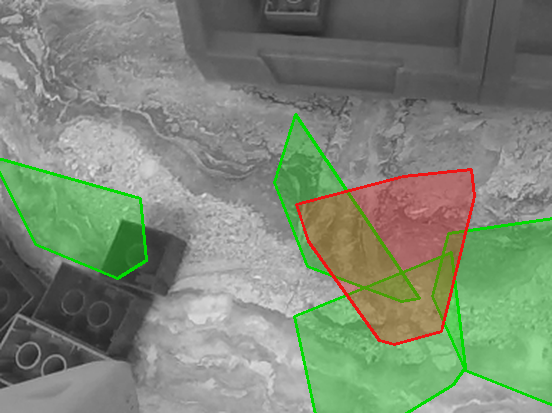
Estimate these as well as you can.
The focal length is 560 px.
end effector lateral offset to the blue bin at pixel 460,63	2.1 inches right
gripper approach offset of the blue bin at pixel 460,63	7.6 inches
